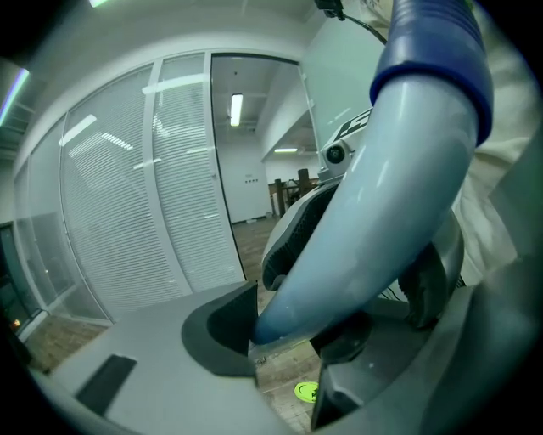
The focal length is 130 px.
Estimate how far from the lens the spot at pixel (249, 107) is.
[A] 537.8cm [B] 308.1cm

[B] 308.1cm

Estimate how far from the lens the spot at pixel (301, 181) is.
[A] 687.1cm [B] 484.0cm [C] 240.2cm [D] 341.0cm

[C] 240.2cm

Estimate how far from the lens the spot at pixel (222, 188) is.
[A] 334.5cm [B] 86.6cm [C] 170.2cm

[B] 86.6cm

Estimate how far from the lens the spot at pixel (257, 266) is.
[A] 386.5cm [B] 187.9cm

[B] 187.9cm

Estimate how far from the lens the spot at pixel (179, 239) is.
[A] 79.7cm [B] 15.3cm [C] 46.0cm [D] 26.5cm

[A] 79.7cm

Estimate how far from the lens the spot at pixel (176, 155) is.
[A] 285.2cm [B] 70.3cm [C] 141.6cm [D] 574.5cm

[B] 70.3cm

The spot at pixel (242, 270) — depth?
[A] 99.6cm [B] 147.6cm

[A] 99.6cm

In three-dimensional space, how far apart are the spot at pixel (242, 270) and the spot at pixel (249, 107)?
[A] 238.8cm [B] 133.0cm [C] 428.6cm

[C] 428.6cm

